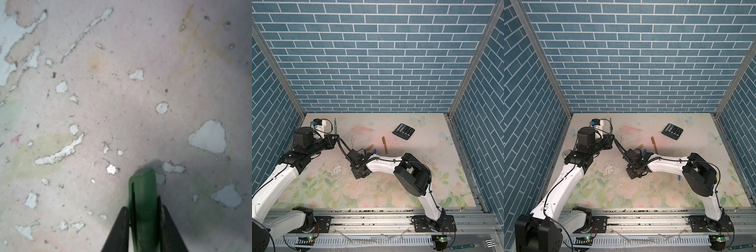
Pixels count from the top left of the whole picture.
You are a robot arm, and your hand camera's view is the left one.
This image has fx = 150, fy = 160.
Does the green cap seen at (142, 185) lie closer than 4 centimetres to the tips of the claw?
Yes
